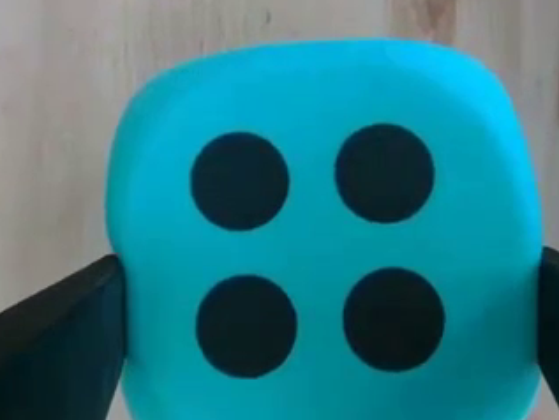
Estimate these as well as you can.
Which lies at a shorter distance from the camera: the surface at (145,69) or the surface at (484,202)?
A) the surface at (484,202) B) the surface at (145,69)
A

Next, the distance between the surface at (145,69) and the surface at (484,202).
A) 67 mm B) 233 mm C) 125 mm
C

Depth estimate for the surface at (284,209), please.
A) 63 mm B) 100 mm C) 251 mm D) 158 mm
B

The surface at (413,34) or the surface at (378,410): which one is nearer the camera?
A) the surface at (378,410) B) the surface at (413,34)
A

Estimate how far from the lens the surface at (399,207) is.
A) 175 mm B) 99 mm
B

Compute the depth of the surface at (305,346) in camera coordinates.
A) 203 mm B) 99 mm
B

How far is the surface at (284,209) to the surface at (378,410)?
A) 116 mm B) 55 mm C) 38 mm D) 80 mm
C

